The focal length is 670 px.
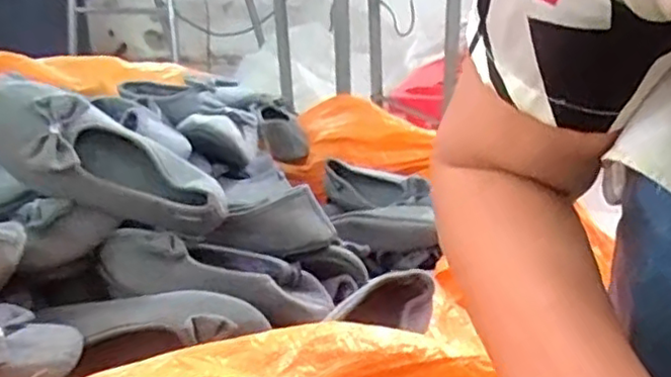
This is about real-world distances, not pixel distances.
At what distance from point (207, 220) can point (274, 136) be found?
452mm

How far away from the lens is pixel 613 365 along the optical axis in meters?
0.278

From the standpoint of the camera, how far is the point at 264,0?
2215mm

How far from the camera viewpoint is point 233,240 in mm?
712

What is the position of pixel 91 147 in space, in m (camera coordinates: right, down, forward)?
(-0.233, -0.040, 0.639)

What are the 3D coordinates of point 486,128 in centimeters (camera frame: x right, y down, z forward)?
(8.2, -3.3, 37.1)

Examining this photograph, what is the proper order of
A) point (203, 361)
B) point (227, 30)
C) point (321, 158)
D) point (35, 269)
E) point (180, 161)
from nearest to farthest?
point (203, 361) < point (35, 269) < point (180, 161) < point (321, 158) < point (227, 30)

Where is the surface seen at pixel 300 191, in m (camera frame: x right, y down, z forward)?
(-0.040, 0.003, 0.765)

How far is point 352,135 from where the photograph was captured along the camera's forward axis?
114.4cm

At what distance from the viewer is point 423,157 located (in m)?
1.101

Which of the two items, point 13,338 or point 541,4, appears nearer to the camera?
point 541,4

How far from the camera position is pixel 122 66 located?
1.357m

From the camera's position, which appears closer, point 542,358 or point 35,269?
point 542,358

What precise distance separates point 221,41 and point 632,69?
2.423 meters

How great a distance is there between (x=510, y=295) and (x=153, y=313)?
39.4cm

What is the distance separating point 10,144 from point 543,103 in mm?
472

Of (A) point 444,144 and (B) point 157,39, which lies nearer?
(A) point 444,144

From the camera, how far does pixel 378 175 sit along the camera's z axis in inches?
42.54

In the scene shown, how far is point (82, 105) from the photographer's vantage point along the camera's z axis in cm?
62.3

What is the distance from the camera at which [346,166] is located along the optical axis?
1096 mm

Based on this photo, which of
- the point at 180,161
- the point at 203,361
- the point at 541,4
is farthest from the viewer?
the point at 180,161

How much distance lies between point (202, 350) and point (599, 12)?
0.261 meters

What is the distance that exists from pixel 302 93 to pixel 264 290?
1.583 meters
